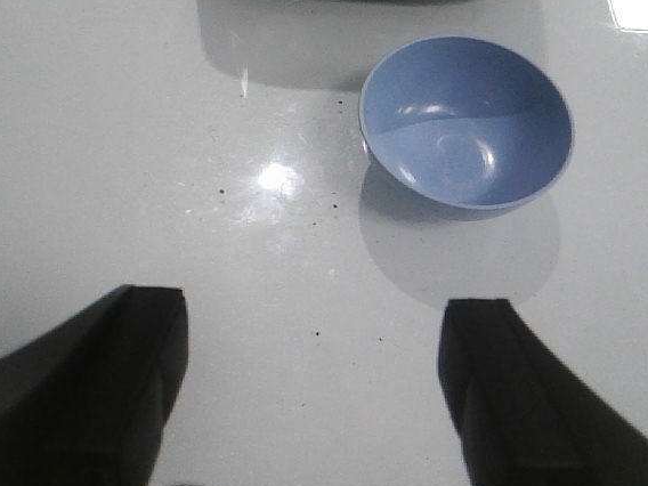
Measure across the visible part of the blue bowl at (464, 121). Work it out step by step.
Actual span ≈ 13.4 cm
Edge pixels: (369, 74), (562, 170)
Span in pixels = √((562 − 369)² + (170 − 74)²) = 216 px
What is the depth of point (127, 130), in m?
0.406
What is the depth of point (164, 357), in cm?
9.5
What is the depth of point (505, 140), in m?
0.398
